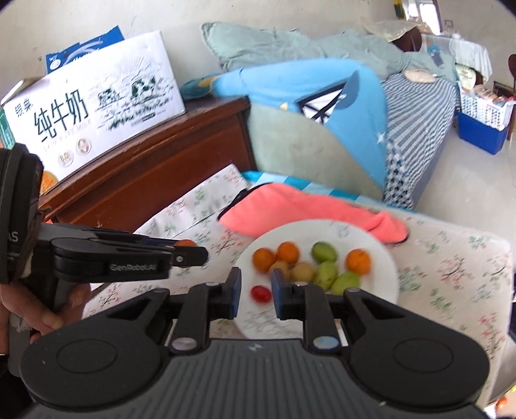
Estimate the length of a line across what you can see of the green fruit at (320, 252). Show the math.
Physical size ≈ 3.1 cm
Endpoints: (311, 253), (336, 251)
Apparent size = √((336 - 311)² + (253 - 251)²) = 25 px
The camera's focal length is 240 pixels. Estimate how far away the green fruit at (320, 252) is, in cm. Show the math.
Distance from the camera = focal length · physical size / apparent size = 240 · 3.1 / 25 = 29.8 cm
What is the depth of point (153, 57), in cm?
37.6
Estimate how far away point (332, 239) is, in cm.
31.6
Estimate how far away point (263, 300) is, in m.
0.262
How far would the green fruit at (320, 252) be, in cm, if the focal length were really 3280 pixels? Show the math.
Distance from the camera = focal length · physical size / apparent size = 3280 · 3.1 / 25 = 406.7 cm
